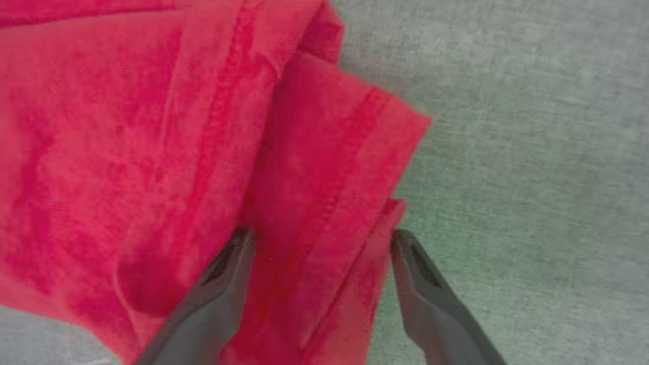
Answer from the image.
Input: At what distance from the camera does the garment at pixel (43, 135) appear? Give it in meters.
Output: Somewhere near 0.110m.
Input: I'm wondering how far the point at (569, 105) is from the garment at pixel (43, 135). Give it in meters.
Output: Estimated: 0.166m.
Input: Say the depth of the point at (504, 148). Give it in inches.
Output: Estimated at 4.2in.
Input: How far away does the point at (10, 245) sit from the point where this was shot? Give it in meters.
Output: It's roughly 0.117m from the lens.
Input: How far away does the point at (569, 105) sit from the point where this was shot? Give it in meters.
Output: The point at (569, 105) sits about 0.104m away.
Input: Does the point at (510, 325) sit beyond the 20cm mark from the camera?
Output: No
